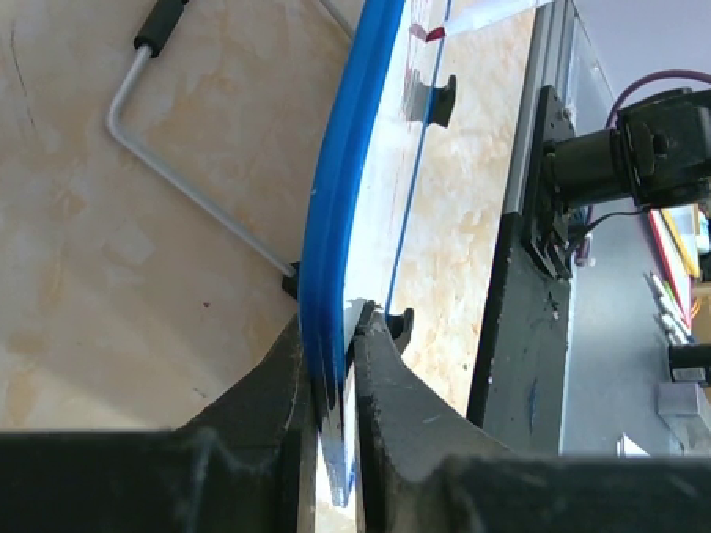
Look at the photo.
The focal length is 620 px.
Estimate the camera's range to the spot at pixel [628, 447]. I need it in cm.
The spot at pixel [628, 447] sits 64.4 centimeters from the camera.
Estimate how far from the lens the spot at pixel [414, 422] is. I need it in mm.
The spot at pixel [414, 422] lies at roughly 90 millimeters from the camera.
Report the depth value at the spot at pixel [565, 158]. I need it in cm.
The estimated depth of the spot at pixel [565, 158] from the camera is 53.4 centimeters.
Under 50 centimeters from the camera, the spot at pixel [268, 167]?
yes
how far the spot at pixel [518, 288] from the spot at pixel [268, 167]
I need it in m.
The segment joining the spot at pixel [518, 288] and the spot at pixel [268, 167] has a length of 0.264 meters.
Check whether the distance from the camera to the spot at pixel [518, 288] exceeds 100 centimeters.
no
